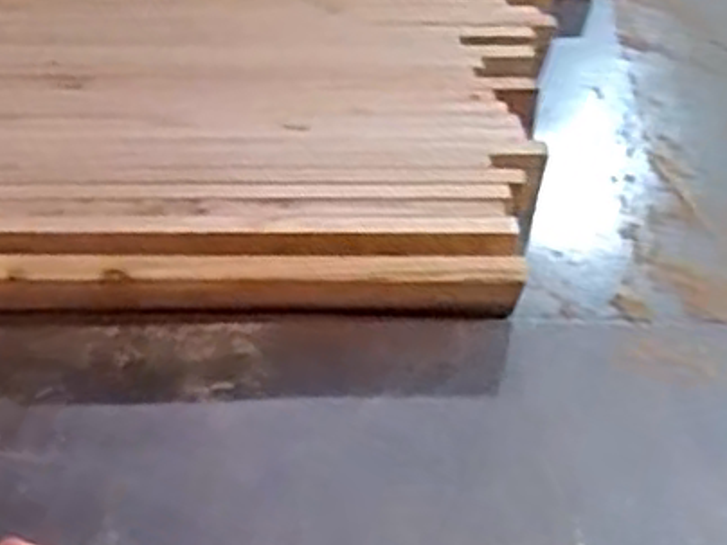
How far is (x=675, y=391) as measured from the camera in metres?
0.705

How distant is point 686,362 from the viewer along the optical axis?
0.730 m

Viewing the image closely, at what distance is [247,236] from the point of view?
71.4 cm

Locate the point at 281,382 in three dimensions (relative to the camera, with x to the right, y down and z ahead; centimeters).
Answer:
(-5.4, 7.2, 68.4)

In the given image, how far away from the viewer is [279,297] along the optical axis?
2.316ft

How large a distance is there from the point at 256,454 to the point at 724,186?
1.631 ft

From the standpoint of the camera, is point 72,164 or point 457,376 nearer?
point 457,376

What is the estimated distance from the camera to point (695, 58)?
107.8 centimetres

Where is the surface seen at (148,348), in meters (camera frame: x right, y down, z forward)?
(-0.147, 0.052, 0.706)

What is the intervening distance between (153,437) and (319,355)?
126mm

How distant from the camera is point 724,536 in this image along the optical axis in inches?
24.44

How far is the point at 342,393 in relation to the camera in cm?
67.7

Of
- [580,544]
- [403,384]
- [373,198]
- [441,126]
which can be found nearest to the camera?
[580,544]

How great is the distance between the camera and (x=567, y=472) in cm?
64.5

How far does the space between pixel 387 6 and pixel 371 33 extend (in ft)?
0.153

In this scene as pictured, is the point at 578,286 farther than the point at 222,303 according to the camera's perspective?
Yes

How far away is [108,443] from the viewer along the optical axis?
0.632m

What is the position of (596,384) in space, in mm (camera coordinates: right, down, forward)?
(151, 73, 700)

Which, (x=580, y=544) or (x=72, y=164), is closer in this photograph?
(x=580, y=544)

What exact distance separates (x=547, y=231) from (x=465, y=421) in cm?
21.9

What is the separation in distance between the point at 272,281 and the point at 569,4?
0.627 meters

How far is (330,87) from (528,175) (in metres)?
0.192

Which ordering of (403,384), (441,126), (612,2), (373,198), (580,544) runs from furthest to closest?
1. (612,2)
2. (441,126)
3. (373,198)
4. (403,384)
5. (580,544)
